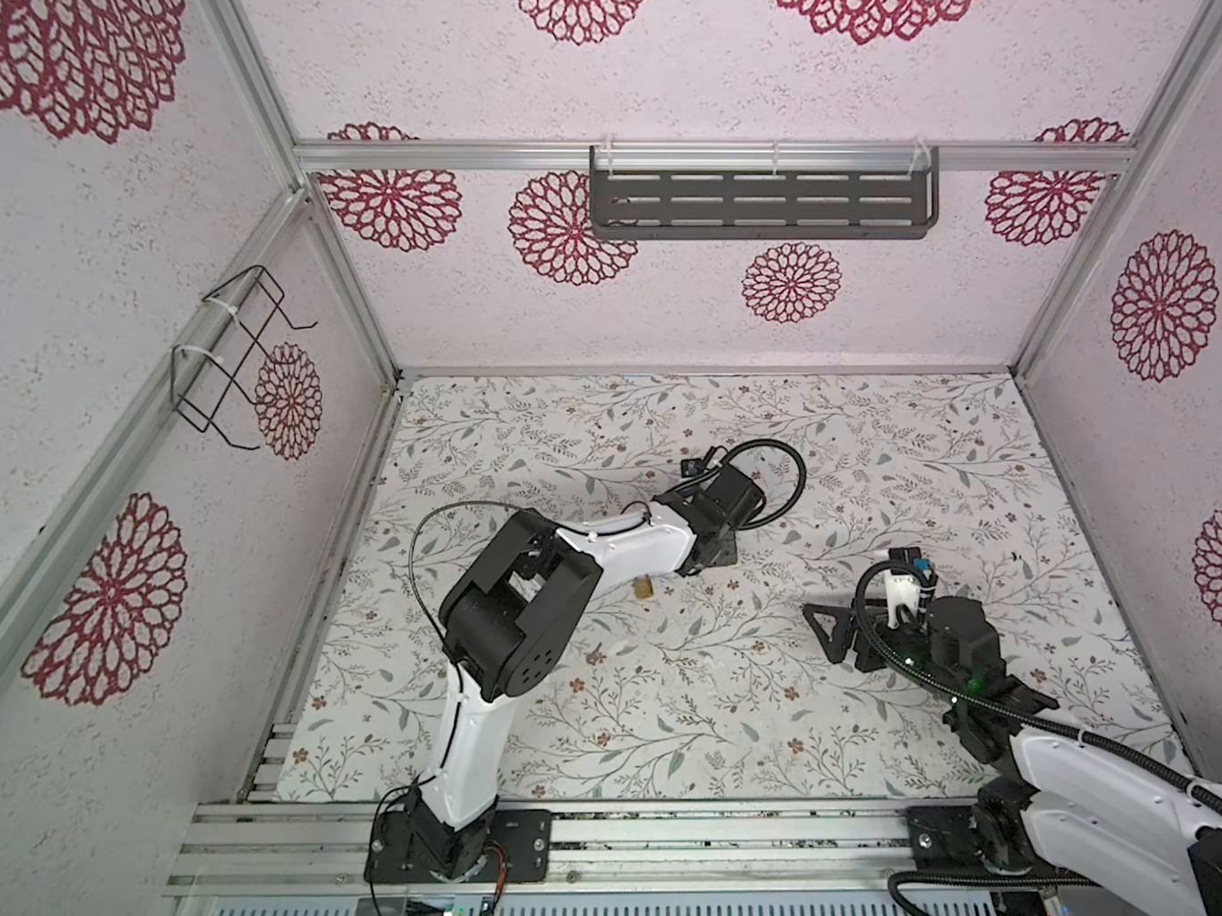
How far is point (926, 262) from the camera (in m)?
1.113
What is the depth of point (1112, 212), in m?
1.006
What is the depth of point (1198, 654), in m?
0.874
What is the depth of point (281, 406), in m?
0.954
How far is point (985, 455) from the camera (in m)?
1.115
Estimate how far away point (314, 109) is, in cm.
90.7
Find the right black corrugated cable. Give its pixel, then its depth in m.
(1168, 774), 0.505 m
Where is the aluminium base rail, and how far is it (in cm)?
(783, 848), 76.7 cm
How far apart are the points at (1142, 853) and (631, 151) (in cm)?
93.9
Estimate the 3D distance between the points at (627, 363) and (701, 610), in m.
0.522
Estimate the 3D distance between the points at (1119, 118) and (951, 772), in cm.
90.3
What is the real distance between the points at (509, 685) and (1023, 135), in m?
0.976
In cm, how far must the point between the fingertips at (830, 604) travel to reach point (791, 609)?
9.2
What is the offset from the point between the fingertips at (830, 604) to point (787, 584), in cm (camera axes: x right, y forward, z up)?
-4.0, 10.0, 0.3
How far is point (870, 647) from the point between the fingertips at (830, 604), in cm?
10.9
